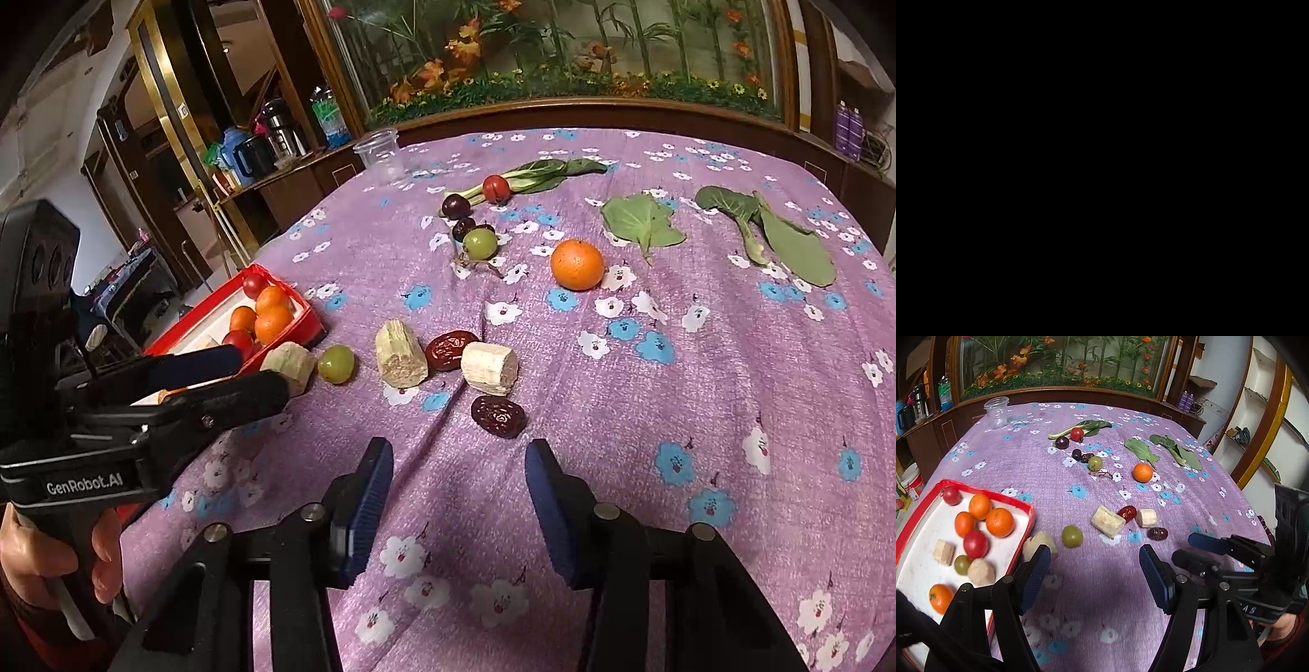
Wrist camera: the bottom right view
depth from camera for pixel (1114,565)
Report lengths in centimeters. Looks like 17.5 centimeters.
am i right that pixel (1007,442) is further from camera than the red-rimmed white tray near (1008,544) yes
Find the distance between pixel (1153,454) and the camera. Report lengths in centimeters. 35.7 centimeters or so.
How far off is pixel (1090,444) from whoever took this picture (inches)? Close to 13.4 inches.
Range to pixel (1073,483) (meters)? I'd say 0.253 meters.
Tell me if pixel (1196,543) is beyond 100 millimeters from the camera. yes
